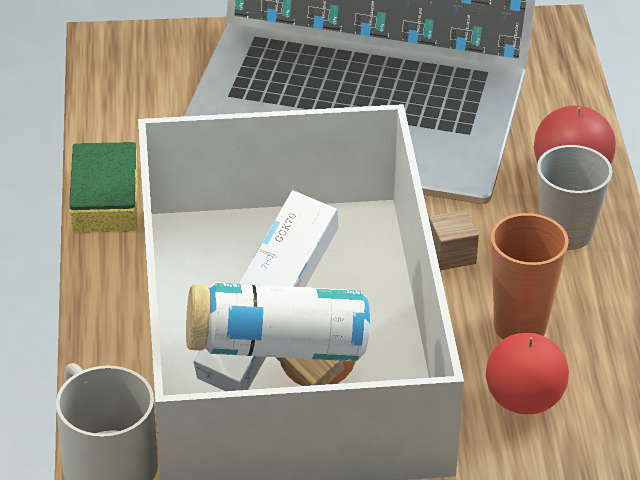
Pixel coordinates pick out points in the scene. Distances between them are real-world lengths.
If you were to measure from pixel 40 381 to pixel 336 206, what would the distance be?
1.129 m

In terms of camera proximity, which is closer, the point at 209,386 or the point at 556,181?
the point at 209,386

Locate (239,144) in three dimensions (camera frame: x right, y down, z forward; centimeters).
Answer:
(-7.9, -9.4, 201.4)

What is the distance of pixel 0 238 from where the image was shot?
3.324m

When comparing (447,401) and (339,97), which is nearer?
(447,401)

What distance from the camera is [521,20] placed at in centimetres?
221.9

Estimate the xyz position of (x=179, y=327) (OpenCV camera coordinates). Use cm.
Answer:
(-13.3, 8.3, 194.1)

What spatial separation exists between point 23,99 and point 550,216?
5.802 feet

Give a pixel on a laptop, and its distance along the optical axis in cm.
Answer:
[381,64], 223.7 cm

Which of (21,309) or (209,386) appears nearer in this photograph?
(209,386)

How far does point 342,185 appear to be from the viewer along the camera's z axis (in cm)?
206.4

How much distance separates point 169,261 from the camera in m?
2.010

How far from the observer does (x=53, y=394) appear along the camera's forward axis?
306.5cm

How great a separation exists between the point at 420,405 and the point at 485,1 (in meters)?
0.629

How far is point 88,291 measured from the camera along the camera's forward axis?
6.500 feet

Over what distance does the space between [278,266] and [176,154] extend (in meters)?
0.227

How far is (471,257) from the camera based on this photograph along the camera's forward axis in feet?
6.590

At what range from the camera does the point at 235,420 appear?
5.684 ft

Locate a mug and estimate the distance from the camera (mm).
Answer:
(103, 413), 1824 mm
